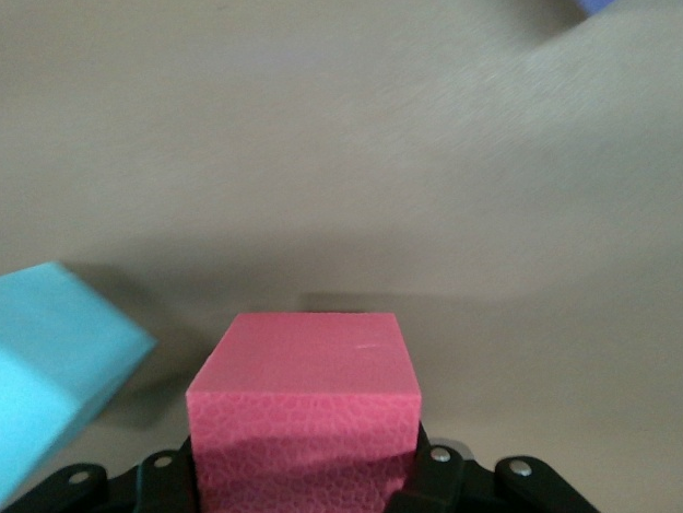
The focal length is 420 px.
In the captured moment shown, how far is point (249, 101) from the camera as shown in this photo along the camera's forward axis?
0.181 meters

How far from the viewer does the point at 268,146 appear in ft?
0.605

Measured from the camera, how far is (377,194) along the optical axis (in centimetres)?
18.6

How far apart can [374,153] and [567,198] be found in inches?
3.41

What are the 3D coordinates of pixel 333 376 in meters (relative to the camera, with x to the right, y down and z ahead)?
(-0.002, 0.035, 0.122)

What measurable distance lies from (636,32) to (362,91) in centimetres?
11.3

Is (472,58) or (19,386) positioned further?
(472,58)

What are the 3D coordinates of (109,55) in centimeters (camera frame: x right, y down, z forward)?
(-10.0, -8.6, 18.0)

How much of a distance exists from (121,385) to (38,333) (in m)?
0.054

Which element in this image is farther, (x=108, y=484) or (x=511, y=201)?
(x=511, y=201)

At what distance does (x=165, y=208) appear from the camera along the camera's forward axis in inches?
7.53

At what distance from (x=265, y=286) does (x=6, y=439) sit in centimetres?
10.7

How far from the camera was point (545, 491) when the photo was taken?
3.77 inches

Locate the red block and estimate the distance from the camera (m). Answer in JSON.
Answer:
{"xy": [306, 415], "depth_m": 0.113}

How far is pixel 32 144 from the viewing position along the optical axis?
7.40 inches

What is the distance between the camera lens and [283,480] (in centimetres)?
11.6

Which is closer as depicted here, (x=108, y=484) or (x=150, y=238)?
(x=108, y=484)

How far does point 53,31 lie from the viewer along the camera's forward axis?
17.9cm
